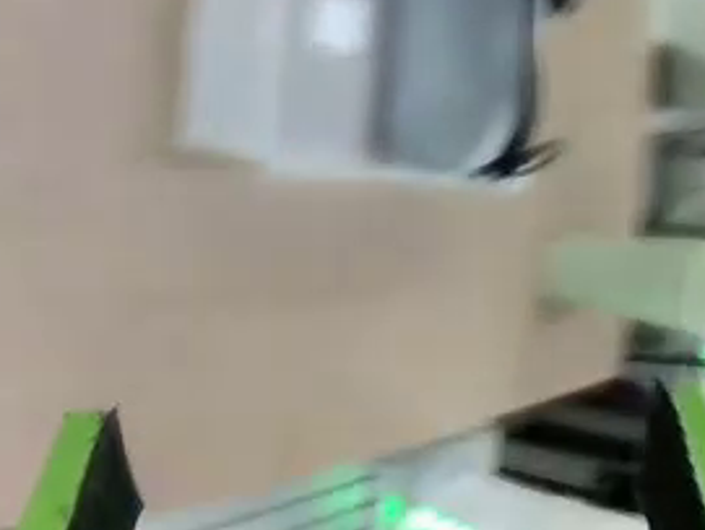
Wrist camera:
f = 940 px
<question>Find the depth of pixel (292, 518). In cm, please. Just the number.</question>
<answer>88.1</answer>
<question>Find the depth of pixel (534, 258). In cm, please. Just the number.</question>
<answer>88.6</answer>
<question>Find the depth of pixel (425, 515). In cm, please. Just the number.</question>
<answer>101.7</answer>
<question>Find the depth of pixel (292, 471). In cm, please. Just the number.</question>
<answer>65.0</answer>
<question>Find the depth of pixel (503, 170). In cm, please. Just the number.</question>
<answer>63.4</answer>
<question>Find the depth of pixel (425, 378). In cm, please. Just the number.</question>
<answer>76.5</answer>
